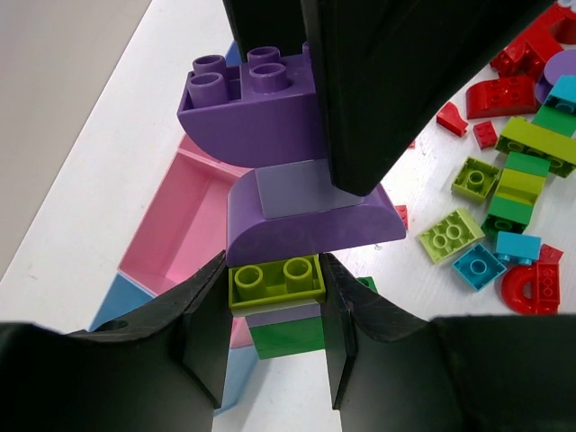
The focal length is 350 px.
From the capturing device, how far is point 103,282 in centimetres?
48.0

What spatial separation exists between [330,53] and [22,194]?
62.7cm

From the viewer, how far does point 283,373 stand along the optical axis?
36.5cm

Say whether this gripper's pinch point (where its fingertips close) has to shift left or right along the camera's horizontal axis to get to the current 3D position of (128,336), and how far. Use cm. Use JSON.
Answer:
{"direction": "left", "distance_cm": 2.3}

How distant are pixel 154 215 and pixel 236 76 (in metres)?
0.33

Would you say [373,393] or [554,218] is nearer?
[373,393]

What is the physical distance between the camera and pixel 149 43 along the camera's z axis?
567mm

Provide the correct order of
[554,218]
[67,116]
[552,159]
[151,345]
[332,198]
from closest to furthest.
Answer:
[151,345] < [332,198] < [552,159] < [554,218] < [67,116]

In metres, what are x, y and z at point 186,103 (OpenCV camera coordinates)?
(-0.026, -0.030, 0.089)

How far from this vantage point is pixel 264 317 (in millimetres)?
142

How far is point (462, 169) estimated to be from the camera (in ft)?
1.09

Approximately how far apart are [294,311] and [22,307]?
22.14 inches

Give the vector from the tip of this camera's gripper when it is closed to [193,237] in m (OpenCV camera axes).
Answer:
(-0.115, 0.004, 0.292)

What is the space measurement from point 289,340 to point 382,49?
123 mm

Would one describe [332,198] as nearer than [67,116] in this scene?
Yes

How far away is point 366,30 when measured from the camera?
65mm

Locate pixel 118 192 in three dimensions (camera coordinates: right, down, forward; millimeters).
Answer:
(-252, -42, 511)

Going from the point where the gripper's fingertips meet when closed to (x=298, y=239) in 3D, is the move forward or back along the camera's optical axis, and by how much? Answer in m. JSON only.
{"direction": "back", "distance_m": 0.032}

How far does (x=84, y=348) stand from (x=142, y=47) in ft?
2.12

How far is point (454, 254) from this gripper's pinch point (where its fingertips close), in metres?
0.24

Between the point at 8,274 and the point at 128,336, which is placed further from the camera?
the point at 8,274

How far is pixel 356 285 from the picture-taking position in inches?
4.03

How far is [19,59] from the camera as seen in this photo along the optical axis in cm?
46.8

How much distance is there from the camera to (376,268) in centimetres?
35.9

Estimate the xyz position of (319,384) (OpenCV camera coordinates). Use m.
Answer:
(0.028, 0.164, 0.350)

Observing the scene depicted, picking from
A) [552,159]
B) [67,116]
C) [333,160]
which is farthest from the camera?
[67,116]

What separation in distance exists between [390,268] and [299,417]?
17.4cm
